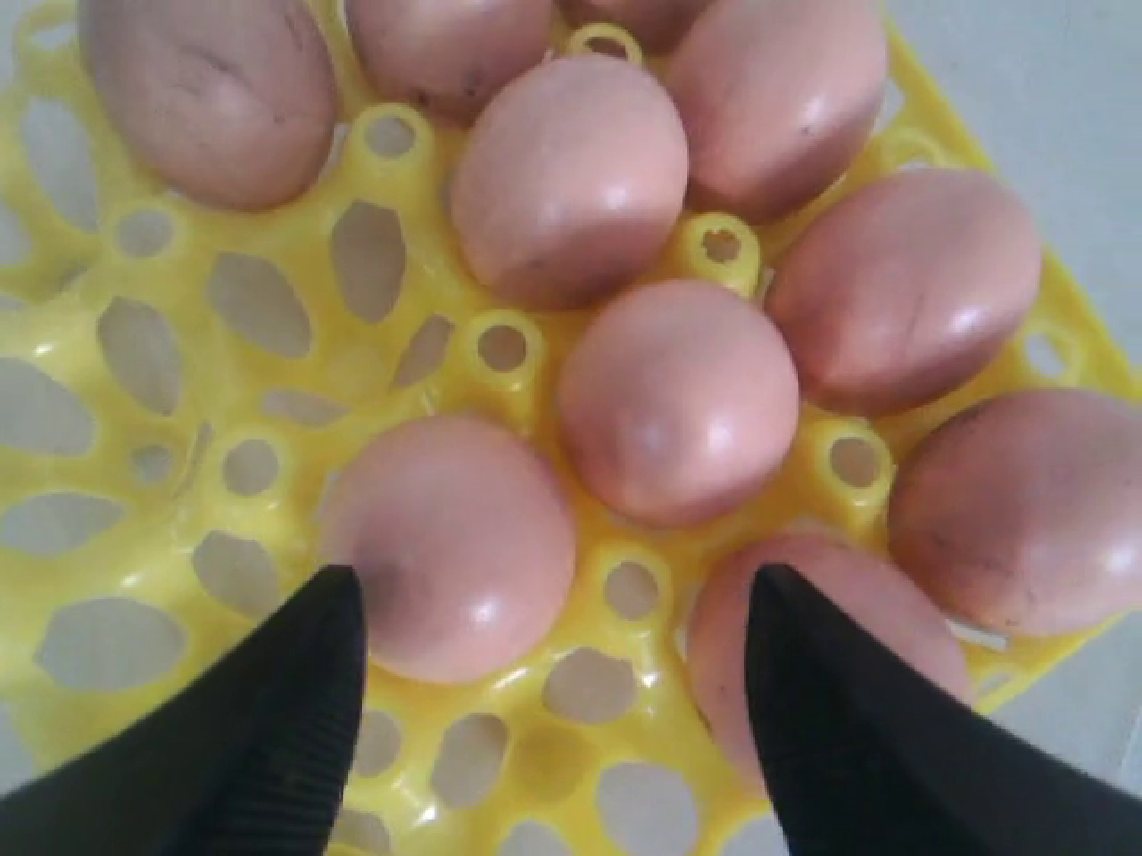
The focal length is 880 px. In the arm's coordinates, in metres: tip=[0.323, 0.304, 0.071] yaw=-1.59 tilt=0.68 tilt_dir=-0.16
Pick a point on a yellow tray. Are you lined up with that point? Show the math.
Yellow tray: at (227, 468)
Going straight down, the gripper lands at: (553, 630)
Error right in the picture ≈ -0.054 m
Error up in the picture ≈ 0.027 m
Picture right, in the arm's axes = (cos(yaw), sin(yaw)) = (cos(-1.59), sin(-1.59)) = (-0.019, -1.000)
Picture up, in the arm's axes = (-sin(yaw), cos(yaw)) = (1.000, -0.019)
Move = error right · picture right + error up · picture up = -0.054 · (-0.019, -1.000) + 0.027 · (1.000, -0.019) = (0.028, 0.053) m
Goal = tip + move = (0.323, 0.304) + (0.028, 0.053) = (0.351, 0.357) m
Length of the move = √(0.028² + 0.053²) = 0.060 m
Lined up (within 0.02 m)? 0.060 ≥ 0.02, so no
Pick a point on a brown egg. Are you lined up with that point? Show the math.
Brown egg: at (568, 188)
Going straight down, the gripper lands at: (553, 630)
Error right in the picture ≈ 0.001 m
Error up in the picture ≈ 0.072 m
Picture right, in the arm's axes = (cos(yaw), sin(yaw)) = (cos(-1.59), sin(-1.59)) = (-0.019, -1.000)
Picture up, in the arm's axes = (-sin(yaw), cos(yaw)) = (1.000, -0.019)
Move = error right · picture right + error up · picture up = 0.001 · (-0.019, -1.000) + 0.072 · (1.000, -0.019) = (0.072, -0.002) m
Goal = tip + move = (0.323, 0.304) + (0.072, -0.002) = (0.395, 0.302) m
Length of the move = √(0.072² + (-0.002)²) = 0.072 m
Lined up (within 0.02 m)? 0.072 ≥ 0.02, so no
